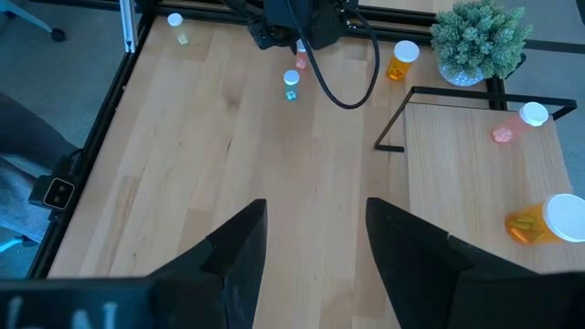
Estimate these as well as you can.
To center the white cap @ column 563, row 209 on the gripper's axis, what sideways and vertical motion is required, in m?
right by 0.246 metres, down by 0.082 metres

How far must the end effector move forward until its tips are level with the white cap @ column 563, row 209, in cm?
14.5 centimetres

